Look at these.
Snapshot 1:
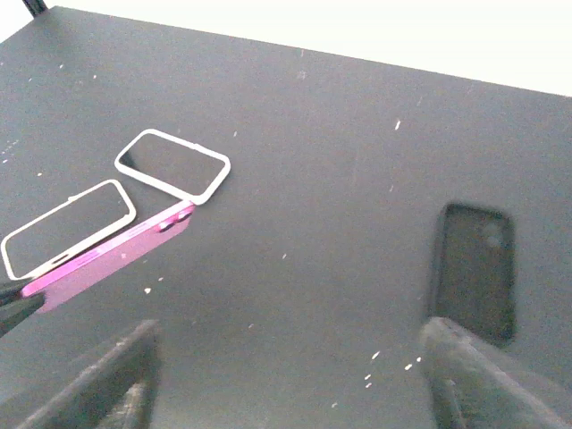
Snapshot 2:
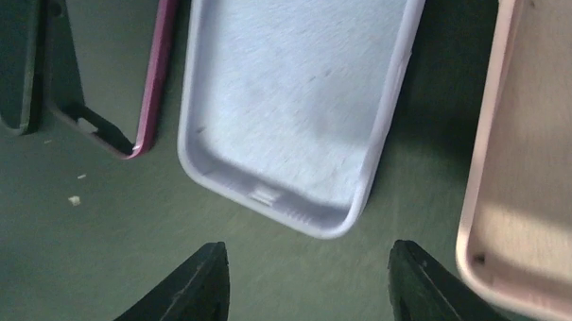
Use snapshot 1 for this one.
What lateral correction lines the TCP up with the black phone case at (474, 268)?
right: 0.194 m
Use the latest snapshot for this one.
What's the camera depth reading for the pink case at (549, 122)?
0.099 m
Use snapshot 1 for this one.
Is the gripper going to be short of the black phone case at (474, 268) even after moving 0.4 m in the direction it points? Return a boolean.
false
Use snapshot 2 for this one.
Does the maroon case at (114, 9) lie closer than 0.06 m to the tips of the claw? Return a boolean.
false
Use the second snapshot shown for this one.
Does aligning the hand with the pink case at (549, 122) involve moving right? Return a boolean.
true
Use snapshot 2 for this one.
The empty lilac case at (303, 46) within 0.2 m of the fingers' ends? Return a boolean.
true
